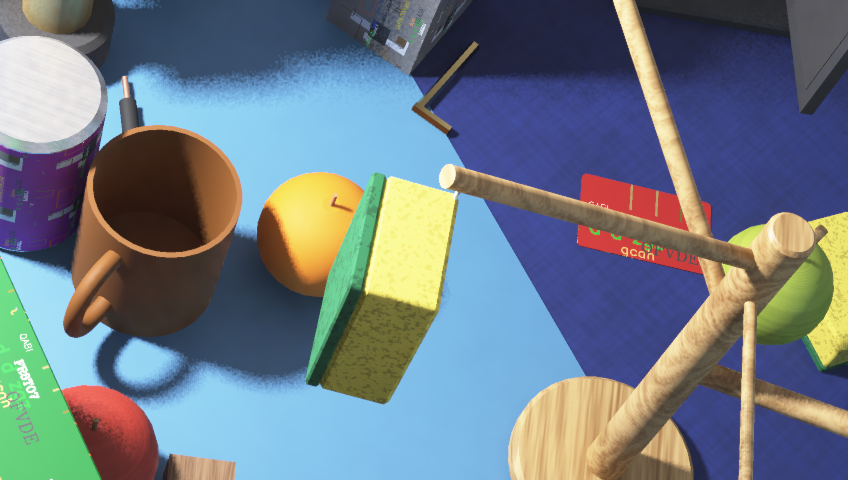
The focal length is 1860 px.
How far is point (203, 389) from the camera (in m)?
1.025
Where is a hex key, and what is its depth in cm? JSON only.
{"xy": [440, 86], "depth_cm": 116.5}
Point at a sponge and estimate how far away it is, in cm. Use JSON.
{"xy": [383, 288], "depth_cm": 72.7}
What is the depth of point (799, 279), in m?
0.987
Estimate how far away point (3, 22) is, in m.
1.074
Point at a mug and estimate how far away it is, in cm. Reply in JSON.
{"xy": [155, 212], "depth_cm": 106.8}
